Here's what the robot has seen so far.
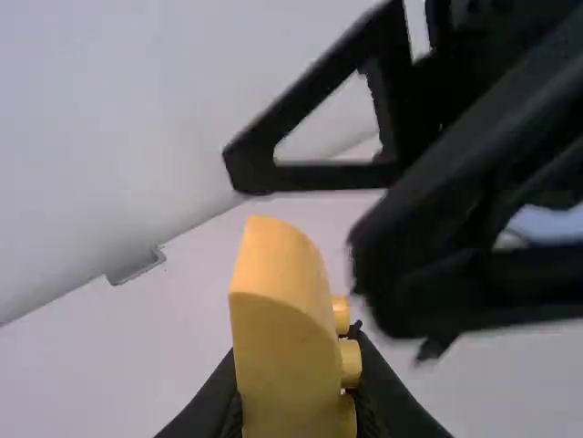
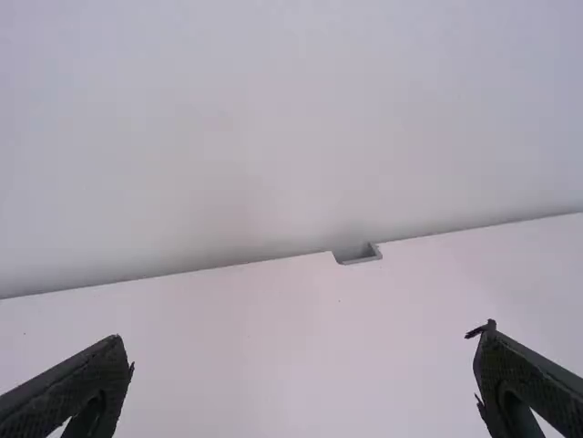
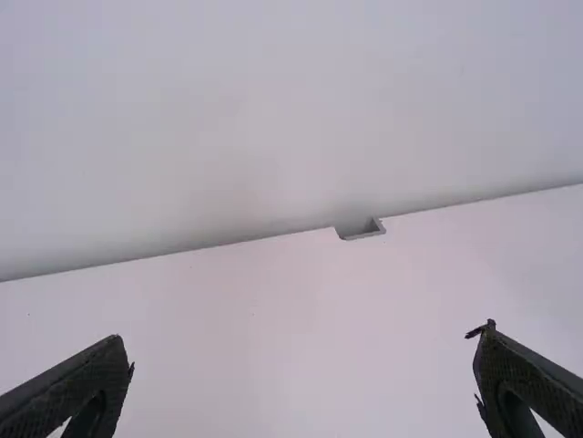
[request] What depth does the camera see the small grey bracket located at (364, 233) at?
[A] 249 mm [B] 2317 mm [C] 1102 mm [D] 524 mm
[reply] D
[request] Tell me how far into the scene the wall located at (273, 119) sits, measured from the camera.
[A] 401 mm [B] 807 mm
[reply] A
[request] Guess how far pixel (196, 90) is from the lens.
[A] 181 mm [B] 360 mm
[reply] B
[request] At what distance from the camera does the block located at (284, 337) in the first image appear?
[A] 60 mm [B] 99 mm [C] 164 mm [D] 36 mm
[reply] A
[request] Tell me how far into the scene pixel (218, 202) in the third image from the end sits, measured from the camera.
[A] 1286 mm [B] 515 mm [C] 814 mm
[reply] B
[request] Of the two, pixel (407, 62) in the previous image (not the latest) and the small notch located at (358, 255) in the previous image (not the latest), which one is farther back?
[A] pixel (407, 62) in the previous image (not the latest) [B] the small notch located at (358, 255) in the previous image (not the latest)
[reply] B
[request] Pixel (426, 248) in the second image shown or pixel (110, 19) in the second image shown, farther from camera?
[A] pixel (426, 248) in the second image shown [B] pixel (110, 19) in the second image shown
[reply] A
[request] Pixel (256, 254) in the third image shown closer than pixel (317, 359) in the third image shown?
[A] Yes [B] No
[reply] B
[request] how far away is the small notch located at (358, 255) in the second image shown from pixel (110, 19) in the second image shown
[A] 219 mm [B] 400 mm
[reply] B
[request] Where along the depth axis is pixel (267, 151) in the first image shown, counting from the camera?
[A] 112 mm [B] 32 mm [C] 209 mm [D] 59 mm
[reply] A
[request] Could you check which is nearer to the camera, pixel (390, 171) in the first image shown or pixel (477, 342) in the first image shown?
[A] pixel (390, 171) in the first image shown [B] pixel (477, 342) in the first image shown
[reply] A
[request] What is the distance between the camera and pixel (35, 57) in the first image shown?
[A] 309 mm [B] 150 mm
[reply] A
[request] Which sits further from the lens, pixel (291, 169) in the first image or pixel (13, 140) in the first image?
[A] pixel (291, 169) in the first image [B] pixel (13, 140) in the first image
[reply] B
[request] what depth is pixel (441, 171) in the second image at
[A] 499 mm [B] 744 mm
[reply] A
